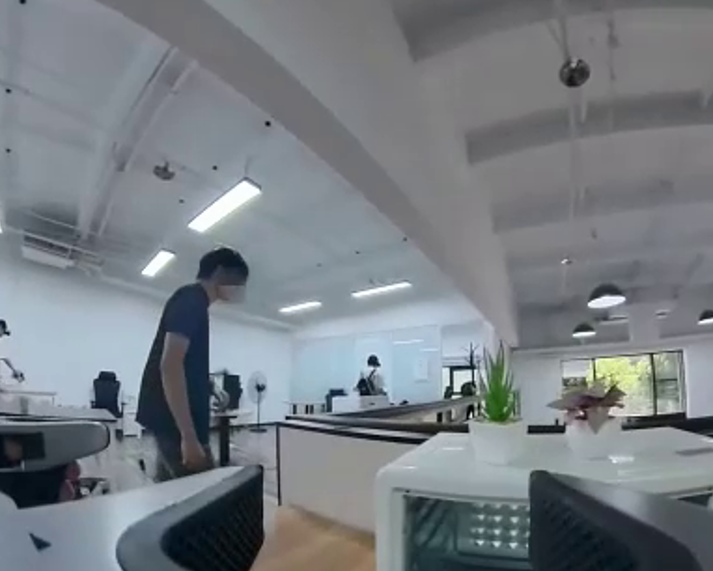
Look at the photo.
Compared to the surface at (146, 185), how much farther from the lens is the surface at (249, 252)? 1.89 m
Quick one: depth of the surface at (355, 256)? 5.71 m
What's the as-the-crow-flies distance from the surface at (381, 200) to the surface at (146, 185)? 3.77 m
